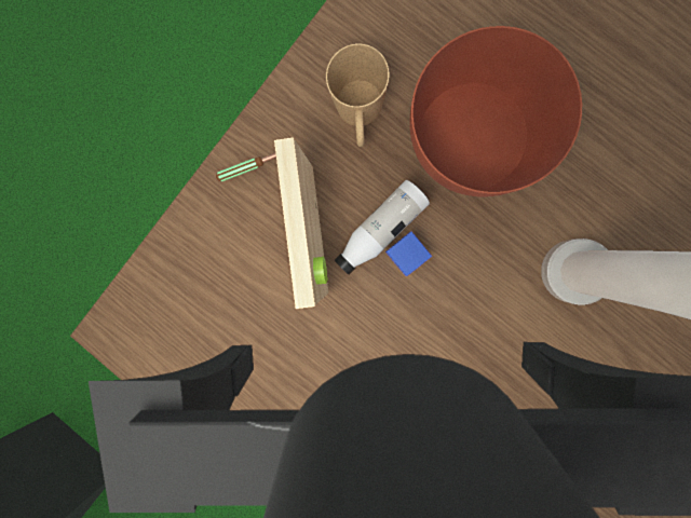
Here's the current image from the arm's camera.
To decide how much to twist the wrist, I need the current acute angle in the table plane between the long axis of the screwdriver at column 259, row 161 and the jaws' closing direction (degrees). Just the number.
19
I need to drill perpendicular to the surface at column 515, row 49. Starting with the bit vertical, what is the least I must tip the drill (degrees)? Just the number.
84
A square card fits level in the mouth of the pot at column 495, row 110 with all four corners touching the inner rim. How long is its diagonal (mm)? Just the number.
188
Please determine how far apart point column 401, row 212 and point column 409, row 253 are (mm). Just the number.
56
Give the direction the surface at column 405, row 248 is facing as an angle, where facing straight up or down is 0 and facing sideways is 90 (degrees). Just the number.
0
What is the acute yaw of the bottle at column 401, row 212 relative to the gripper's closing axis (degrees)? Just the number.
44
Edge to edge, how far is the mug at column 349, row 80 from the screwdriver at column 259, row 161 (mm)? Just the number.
93
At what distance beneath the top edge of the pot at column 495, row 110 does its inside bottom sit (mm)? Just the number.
93
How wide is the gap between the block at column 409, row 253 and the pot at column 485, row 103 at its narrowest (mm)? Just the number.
70
